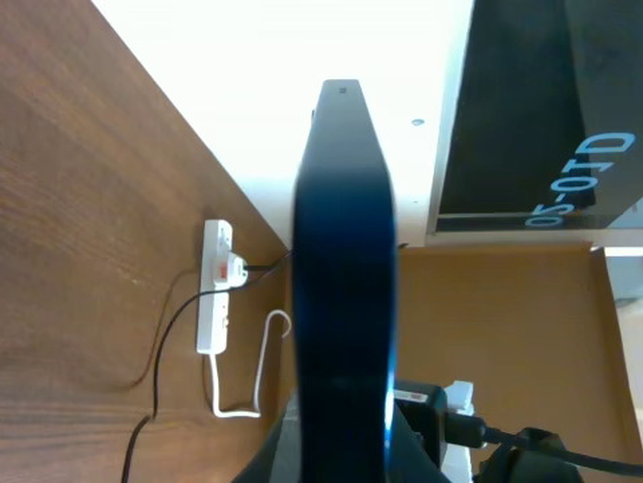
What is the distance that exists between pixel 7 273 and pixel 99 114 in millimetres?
186

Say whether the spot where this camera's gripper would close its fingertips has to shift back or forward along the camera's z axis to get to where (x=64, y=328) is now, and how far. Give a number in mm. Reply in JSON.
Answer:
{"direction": "forward", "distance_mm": 308}

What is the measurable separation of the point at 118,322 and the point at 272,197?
43.2 cm

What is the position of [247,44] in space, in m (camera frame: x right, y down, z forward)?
(-0.083, -0.221, 0.493)

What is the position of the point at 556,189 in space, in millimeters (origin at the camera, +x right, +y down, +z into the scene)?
(471, -103, 842)

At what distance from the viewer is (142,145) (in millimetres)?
521

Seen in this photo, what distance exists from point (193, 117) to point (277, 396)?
66.2 centimetres

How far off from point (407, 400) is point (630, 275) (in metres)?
1.748

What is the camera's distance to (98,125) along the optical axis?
1.476 ft

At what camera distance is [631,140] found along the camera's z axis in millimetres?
671

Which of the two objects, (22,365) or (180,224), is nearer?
(22,365)

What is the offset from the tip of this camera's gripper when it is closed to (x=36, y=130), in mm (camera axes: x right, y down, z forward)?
(-244, -127, 283)

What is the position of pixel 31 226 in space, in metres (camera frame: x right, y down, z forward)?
(-0.239, -0.013, 0.371)

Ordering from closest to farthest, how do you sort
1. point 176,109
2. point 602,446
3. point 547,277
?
point 176,109, point 602,446, point 547,277

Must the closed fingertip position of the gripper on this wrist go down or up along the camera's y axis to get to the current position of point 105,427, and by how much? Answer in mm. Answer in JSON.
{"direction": "down", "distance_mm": 155}

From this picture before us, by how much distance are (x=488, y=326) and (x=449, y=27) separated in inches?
28.20

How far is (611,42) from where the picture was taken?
0.486m

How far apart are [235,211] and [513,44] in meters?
0.506

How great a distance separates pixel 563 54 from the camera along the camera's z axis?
509 mm

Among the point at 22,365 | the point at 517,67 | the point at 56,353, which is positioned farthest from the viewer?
the point at 517,67

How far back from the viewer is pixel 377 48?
49.3 centimetres

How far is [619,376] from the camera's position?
0.891 meters

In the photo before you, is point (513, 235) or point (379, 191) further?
point (513, 235)

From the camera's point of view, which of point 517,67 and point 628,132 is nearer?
point 517,67

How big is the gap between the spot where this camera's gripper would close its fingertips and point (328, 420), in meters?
0.039

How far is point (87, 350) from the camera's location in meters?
0.430

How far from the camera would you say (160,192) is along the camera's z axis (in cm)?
55.7
